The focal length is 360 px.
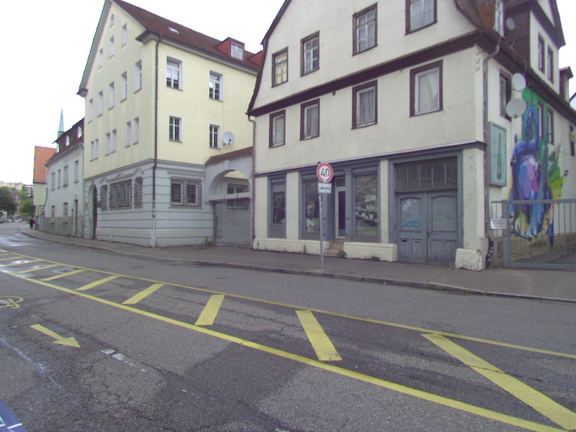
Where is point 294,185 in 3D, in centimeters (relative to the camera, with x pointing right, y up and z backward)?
(26, 131, -1575)

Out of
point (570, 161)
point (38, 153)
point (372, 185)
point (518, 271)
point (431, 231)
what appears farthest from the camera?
point (38, 153)

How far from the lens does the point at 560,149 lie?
1743cm

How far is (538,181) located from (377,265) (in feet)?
27.4

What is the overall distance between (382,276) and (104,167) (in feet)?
67.7

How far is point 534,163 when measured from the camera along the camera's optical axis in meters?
14.5

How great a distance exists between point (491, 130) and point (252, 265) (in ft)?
27.8

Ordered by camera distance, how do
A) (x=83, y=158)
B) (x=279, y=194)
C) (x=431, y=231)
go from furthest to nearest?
(x=83, y=158)
(x=279, y=194)
(x=431, y=231)

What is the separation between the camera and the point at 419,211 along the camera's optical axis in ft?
39.9

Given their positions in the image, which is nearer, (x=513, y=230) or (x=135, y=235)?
(x=513, y=230)

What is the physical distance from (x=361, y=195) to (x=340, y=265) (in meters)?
3.06

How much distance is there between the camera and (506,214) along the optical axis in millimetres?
12254

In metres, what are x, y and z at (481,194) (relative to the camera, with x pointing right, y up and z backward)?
(5.62, 0.62, -10.81)

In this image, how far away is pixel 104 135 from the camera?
23637 mm

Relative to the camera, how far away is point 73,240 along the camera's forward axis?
1017 inches

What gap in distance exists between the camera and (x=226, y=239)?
21971mm

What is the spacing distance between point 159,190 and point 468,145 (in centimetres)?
1466

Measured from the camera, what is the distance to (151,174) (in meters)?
18.7

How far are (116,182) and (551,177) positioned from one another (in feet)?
74.6

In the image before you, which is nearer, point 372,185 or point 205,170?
point 372,185

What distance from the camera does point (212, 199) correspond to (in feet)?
66.6

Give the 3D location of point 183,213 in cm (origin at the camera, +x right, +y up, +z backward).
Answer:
(-586, 13, -1991)
